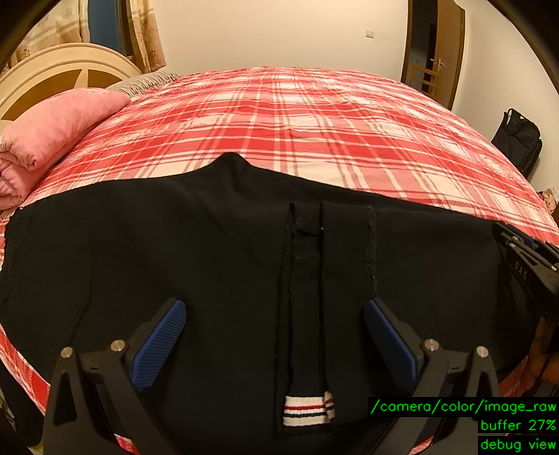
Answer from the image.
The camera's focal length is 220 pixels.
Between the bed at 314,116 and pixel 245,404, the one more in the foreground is pixel 245,404.
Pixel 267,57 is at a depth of 1.413 m.
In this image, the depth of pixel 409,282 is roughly 0.110 m.
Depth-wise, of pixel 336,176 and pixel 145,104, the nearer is pixel 336,176.
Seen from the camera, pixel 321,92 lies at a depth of 0.465 m.
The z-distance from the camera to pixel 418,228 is 0.132 m.
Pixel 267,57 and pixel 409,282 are 2.109 m apart.
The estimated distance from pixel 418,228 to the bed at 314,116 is 0.289 m.
